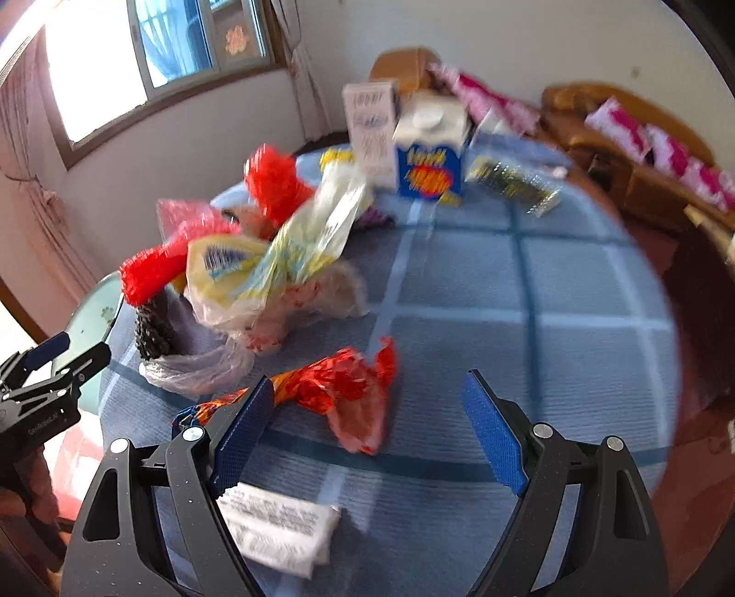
How far does the camera sit from the spot at pixel (550,169)? Tell me briefly.
=> Depth: 76.0 cm.
What distance is the spot at pixel (505,115) from the camera at? Answer in a sentence.
=> It's 100.8 cm away.
what depth is the spot at pixel (433,390) at
Answer in a sentence.
=> It's 15.4 cm away.
Estimate depth: the spot at pixel (293,393). Answer in a sentence.
=> It's roughly 15.4 cm from the lens.
